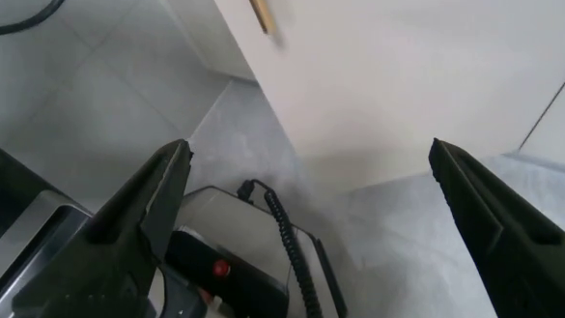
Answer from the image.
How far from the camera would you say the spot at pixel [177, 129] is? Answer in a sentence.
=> The spot at pixel [177, 129] sits about 97.0 centimeters away.
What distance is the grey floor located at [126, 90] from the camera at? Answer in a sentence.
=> Its depth is about 81.2 centimeters.
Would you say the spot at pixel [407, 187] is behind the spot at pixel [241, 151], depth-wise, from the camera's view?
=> No
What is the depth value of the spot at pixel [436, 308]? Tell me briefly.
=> Approximately 58.7 centimeters.
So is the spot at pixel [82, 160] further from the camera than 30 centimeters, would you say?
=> Yes
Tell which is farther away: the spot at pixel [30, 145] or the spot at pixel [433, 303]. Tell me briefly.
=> the spot at pixel [30, 145]
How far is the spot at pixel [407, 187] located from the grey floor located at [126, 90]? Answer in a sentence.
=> That's roughly 73.0 centimeters.
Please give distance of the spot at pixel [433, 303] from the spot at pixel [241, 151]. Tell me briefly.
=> About 57.5 centimeters.
